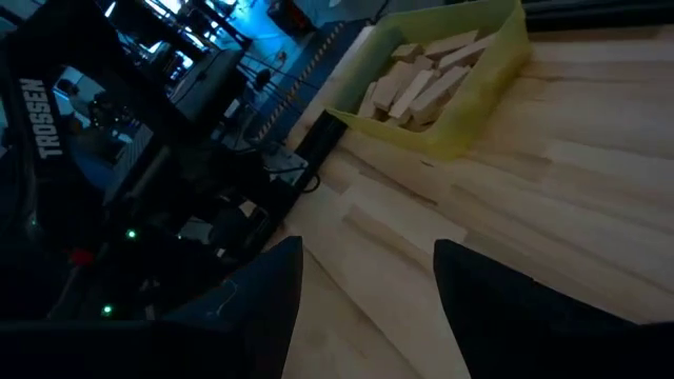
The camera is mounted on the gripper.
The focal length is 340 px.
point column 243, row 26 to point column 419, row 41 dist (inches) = 172.0
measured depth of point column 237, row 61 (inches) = 32.8
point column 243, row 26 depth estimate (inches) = 168.7
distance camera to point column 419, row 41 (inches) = 21.5
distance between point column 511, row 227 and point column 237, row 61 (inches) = 29.5
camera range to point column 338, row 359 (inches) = 14.6
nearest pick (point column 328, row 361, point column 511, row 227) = point column 511, row 227
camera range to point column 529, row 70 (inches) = 15.3
